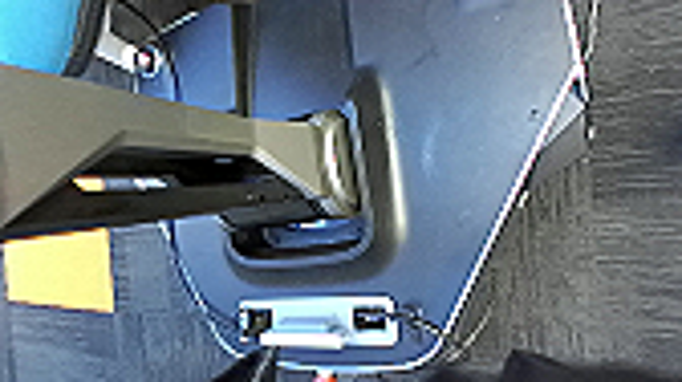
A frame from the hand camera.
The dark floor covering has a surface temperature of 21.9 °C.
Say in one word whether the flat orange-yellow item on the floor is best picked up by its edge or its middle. Edge
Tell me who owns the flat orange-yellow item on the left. Can't tell from the photo.
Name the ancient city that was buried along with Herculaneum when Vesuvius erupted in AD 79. Pompeii was buried along with Herculaneum when Vesuvius erupted in AD 79.
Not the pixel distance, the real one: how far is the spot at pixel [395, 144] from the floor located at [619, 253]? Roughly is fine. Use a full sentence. As the crow flies, the spot at pixel [395, 144] to the floor located at [619, 253] is 17 inches.
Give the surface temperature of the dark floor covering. The surface temperature of the dark floor covering is 21.9 °C.
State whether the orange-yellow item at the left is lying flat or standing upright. It is lying flat on the floor.
